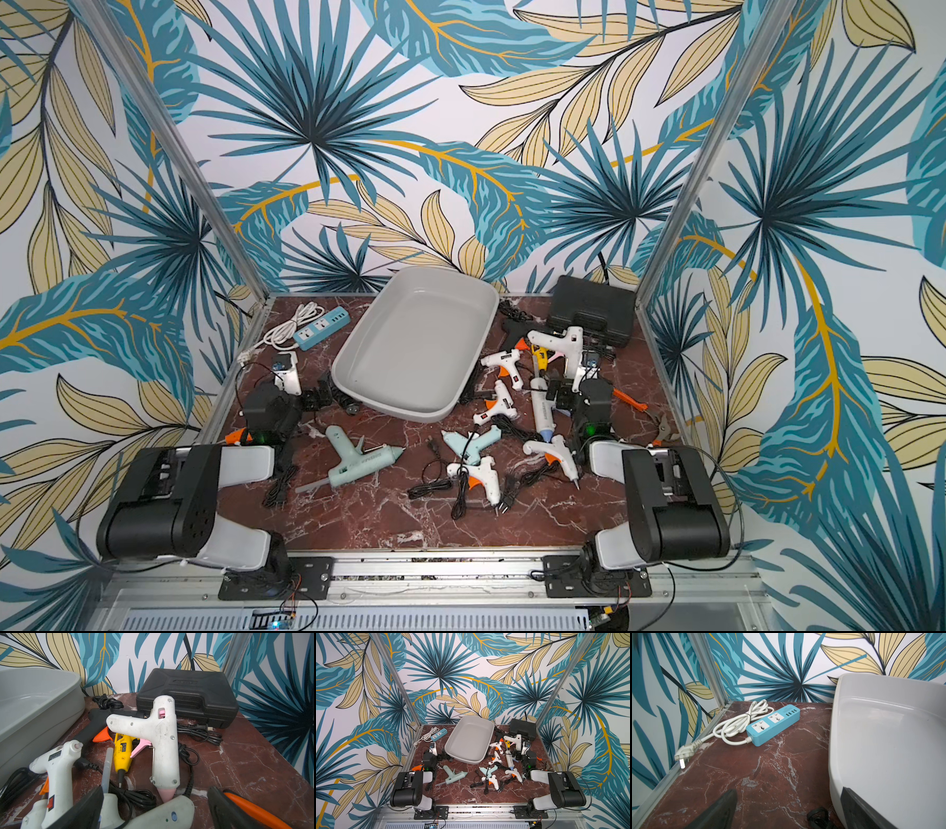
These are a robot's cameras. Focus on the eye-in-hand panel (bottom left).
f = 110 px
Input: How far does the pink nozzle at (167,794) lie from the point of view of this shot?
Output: 16.9 centimetres.
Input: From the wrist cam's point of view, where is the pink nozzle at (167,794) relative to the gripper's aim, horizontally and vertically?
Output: Right 1.9 centimetres, down 7.0 centimetres.
